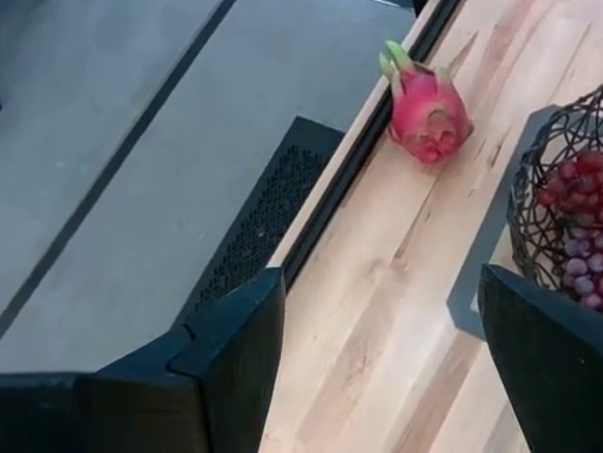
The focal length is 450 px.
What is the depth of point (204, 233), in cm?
166.8
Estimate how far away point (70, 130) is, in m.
2.11
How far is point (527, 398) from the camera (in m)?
0.08
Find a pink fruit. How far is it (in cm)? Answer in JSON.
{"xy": [428, 128], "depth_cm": 50.3}
